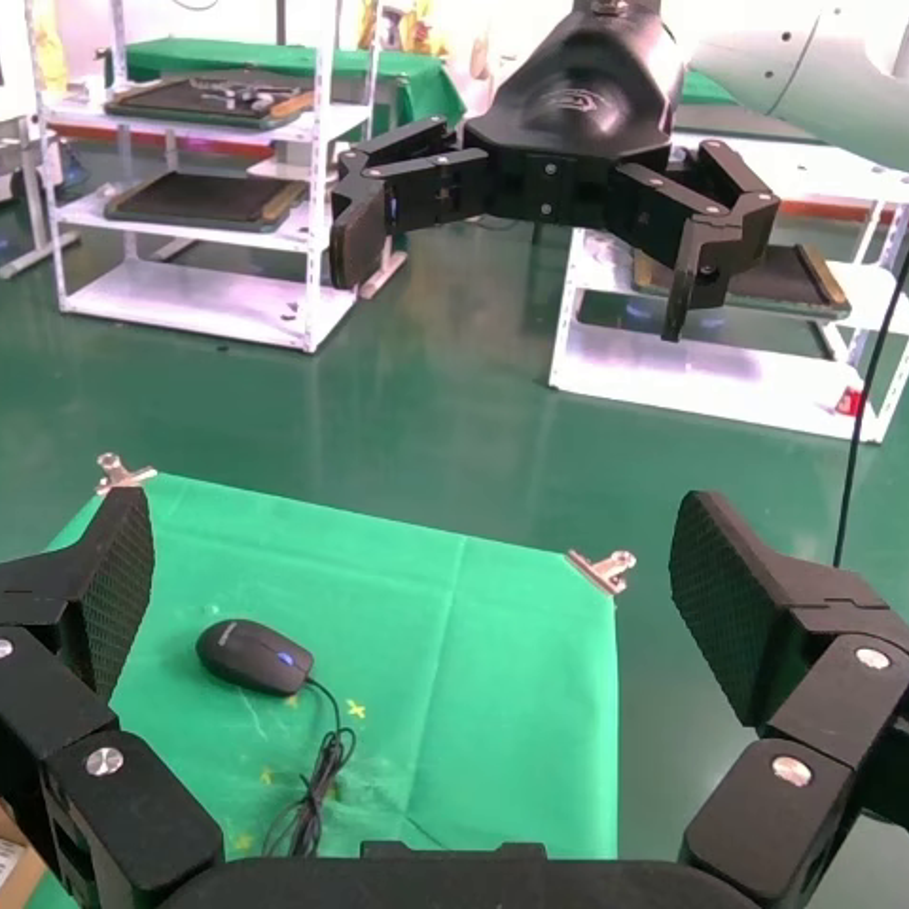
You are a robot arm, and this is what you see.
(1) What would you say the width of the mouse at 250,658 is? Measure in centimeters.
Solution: Around 5.6 cm across.
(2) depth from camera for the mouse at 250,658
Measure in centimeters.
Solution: 70.8 cm from the camera.
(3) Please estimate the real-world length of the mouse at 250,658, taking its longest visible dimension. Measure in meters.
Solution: 0.098 m end to end.
